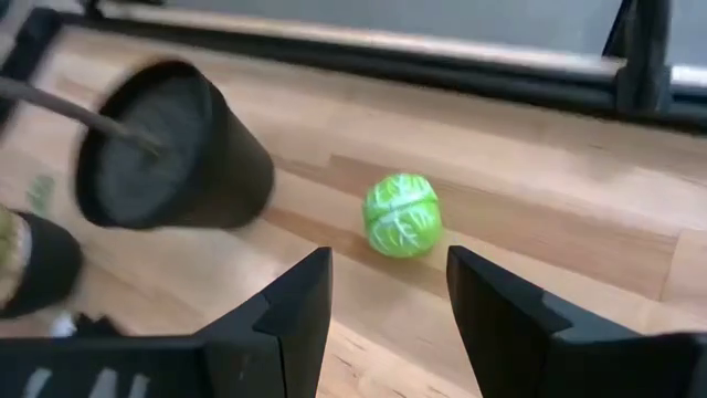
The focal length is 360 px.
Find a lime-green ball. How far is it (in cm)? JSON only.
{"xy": [404, 215], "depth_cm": 21.3}
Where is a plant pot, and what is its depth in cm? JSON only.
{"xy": [168, 152], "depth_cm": 23.7}
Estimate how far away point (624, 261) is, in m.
0.201
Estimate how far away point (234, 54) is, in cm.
36.8
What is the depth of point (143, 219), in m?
0.211
